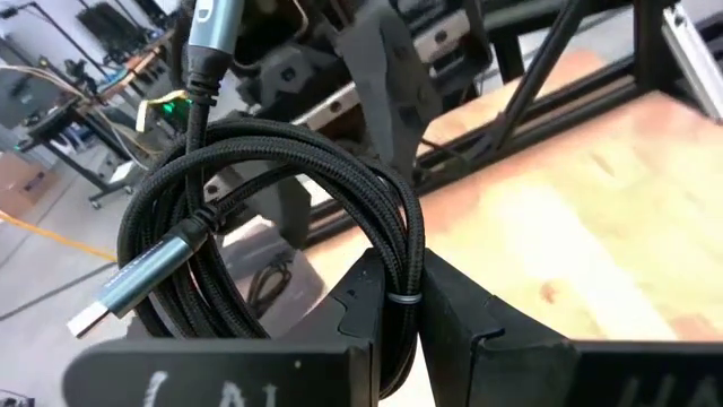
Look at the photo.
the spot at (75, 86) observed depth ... 3.69 metres.
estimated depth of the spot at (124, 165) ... 4.10 metres.
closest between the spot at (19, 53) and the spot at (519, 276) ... The spot at (519, 276).
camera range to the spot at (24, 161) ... 4.82 metres.
